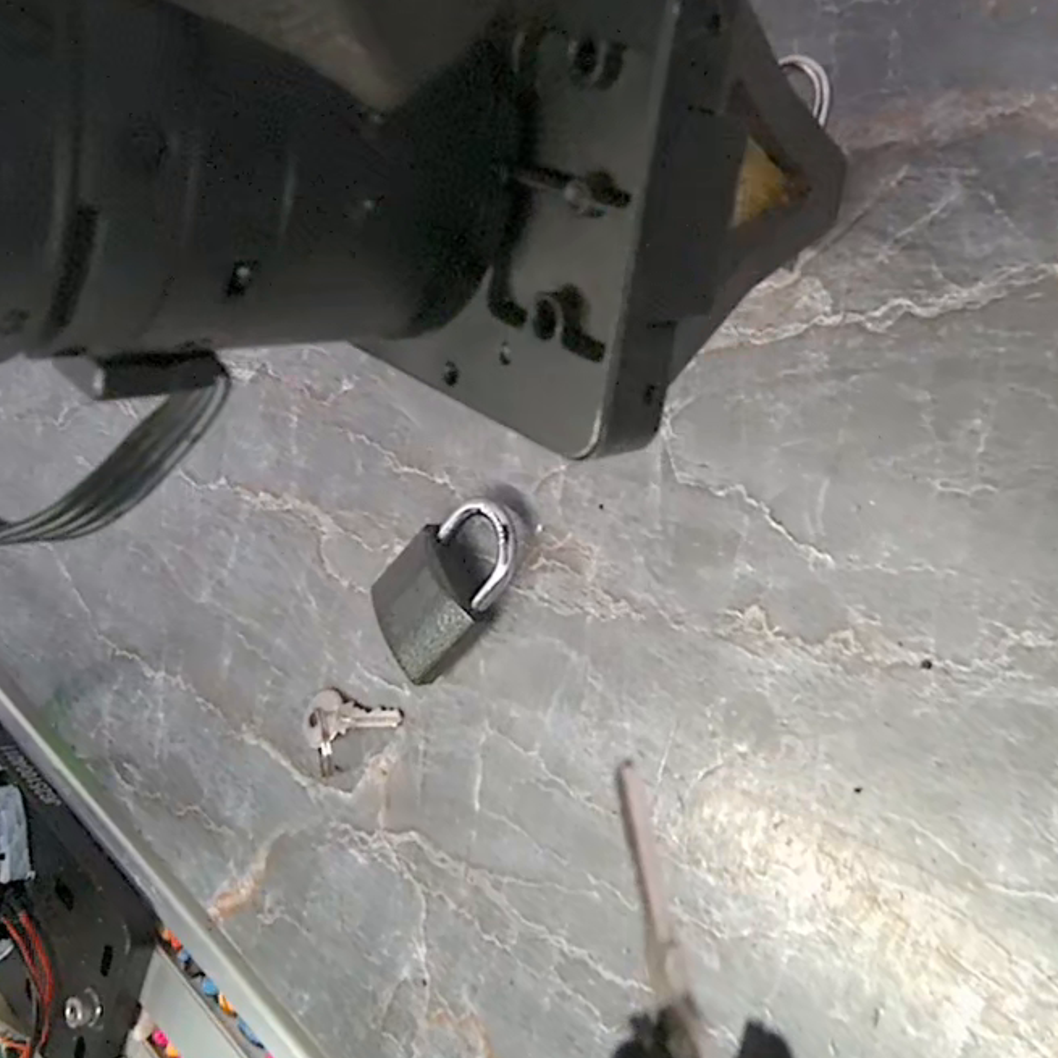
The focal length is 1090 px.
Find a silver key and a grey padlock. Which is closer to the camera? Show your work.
Silver key: at (653, 892), depth ≈ 25.8 cm
Grey padlock: at (449, 590), depth ≈ 29.2 cm
Compare the depths: 25.8 < 29.2
Closer to the camera: silver key
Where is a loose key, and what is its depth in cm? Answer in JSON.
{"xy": [344, 721], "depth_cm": 32.6}
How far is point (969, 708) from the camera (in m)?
0.221
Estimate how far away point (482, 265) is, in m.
0.159
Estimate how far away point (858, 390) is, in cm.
24.1
